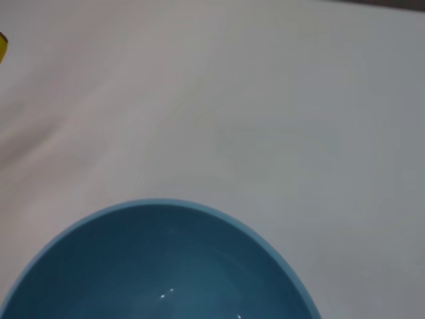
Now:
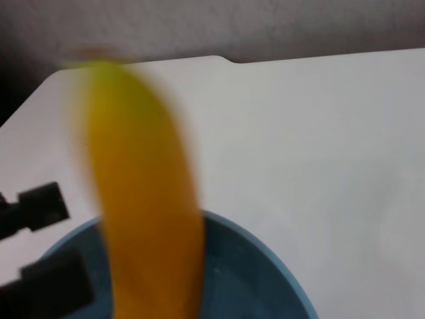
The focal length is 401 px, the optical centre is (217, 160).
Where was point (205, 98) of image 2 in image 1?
[166, 17]
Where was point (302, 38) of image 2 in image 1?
out of view
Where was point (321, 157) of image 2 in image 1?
[264, 94]
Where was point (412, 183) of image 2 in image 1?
[338, 130]
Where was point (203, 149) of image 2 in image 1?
[154, 67]
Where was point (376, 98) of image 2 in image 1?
[328, 50]
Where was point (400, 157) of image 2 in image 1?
[334, 105]
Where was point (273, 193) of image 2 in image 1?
[213, 118]
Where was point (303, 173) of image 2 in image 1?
[244, 106]
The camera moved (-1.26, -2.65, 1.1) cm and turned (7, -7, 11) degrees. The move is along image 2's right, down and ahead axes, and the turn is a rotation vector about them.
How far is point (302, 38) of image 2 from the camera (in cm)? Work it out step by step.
In image 1: out of view, so can't triangulate
Depth by eye ~ 53.2 cm
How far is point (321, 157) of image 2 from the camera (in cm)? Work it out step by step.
In image 1: (264, 94)
Lens distortion: small
Without the rotation = (264, 94) rotated by (-7, 7, -11) degrees = (304, 130)
Disparity in y = 130 - 157 = -27 px
Pixels from centre = 130 - 160 = -30 px
Depth = (focal length * move down - pixels from centre * move ahead) / disparity = (401 * (-2.65) - (-30) * 1.1) / (-27) = (-1062.65 - (-33)) / (-27) = -1029.65 / (-27) = 38.1 cm
